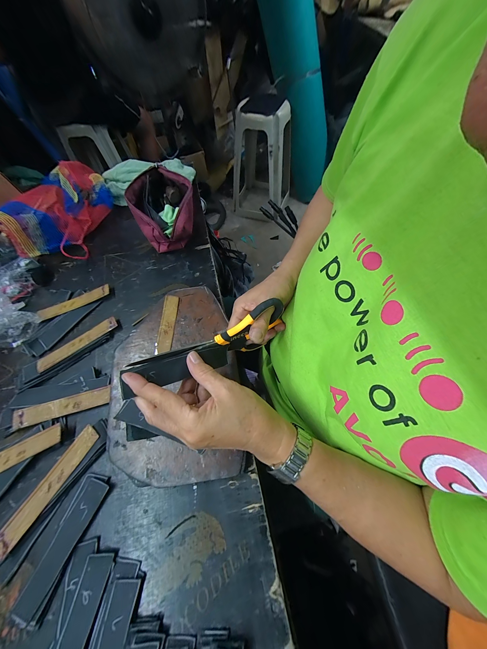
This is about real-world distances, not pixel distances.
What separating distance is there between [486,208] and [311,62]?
1.604m

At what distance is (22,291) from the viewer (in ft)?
1.317

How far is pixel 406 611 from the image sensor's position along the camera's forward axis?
35.4cm

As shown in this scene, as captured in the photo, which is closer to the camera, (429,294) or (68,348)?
(429,294)

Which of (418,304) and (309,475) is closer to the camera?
(418,304)

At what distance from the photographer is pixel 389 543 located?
0.200 meters

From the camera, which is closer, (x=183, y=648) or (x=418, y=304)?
(x=418, y=304)

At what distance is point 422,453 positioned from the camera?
15.8 cm

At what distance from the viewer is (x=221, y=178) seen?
5.423 feet

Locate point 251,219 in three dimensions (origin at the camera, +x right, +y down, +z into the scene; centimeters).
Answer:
(5.7, -73.3, 156.3)

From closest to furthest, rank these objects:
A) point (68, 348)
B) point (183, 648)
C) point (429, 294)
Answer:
point (429, 294), point (183, 648), point (68, 348)

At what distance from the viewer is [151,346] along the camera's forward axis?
33.1cm

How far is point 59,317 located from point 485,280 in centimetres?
51.1

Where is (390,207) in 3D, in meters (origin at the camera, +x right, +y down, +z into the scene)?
(0.110, -0.087, 0.167)

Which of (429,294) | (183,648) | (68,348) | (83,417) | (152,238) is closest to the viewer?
(429,294)

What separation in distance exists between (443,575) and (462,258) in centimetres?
26.0

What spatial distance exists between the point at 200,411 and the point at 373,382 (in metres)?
0.148

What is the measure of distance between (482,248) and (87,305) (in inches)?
18.97

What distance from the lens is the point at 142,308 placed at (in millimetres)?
388

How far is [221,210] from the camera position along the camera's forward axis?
63.22 inches

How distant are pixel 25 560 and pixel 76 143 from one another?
1.946 m

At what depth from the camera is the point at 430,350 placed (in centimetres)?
14.8

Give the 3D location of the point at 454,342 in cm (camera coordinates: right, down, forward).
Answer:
(13.0, 1.1, 13.8)
